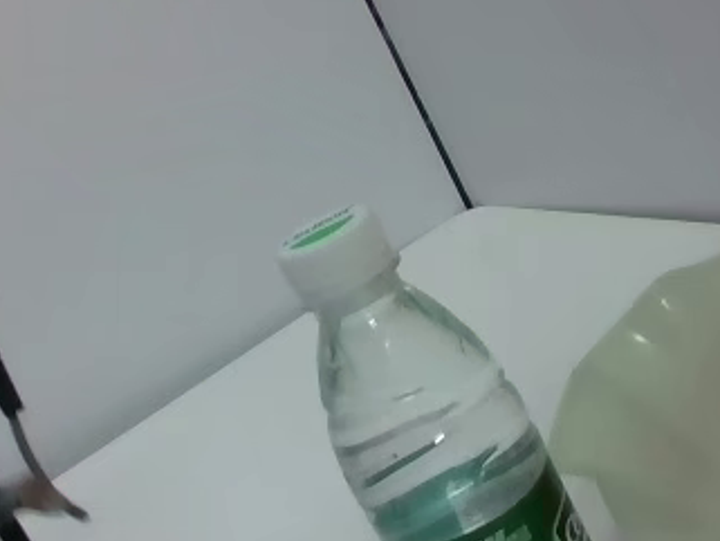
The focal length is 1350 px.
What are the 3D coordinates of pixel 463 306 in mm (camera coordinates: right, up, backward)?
(62, -21, -808)

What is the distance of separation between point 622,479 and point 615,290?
0.922 feet

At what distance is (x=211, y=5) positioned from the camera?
896 mm

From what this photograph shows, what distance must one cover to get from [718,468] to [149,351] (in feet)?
1.60

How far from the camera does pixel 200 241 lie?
35.86 inches

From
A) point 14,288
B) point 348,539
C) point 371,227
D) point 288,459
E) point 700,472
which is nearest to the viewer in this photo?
point 371,227

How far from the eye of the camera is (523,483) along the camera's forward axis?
1.332 ft

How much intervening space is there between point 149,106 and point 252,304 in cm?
15.0

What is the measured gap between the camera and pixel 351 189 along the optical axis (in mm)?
949

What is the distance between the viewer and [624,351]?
52.8 cm

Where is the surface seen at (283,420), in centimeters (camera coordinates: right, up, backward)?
(-4.4, -8.6, -77.9)

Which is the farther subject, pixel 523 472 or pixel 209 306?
pixel 209 306

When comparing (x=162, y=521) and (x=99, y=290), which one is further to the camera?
(x=99, y=290)

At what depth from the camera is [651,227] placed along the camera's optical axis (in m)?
0.78

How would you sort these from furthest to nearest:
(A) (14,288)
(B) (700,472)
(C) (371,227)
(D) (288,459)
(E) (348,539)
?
(A) (14,288), (D) (288,459), (E) (348,539), (B) (700,472), (C) (371,227)

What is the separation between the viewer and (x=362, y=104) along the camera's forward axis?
945 mm

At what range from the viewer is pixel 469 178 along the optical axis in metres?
0.96

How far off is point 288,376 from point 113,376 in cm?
13.2

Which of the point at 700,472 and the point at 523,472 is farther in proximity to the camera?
the point at 700,472

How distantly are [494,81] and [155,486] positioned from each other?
12.92 inches

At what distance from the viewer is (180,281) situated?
2.980 ft

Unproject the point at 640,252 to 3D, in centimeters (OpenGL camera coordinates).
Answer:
(15.6, 1.0, -75.4)

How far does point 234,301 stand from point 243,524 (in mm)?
268
